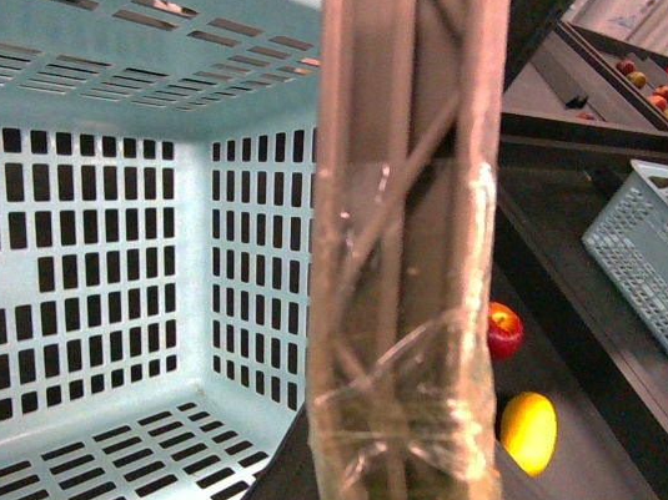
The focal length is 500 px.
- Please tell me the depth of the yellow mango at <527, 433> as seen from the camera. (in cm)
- around 62.5 centimeters
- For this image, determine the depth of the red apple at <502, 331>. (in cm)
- around 69.3 centimeters
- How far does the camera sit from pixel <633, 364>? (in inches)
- around 30.1 inches
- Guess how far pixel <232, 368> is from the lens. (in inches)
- around 14.2 inches
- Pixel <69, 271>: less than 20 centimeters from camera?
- no
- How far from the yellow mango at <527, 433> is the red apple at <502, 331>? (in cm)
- around 13.7 centimeters
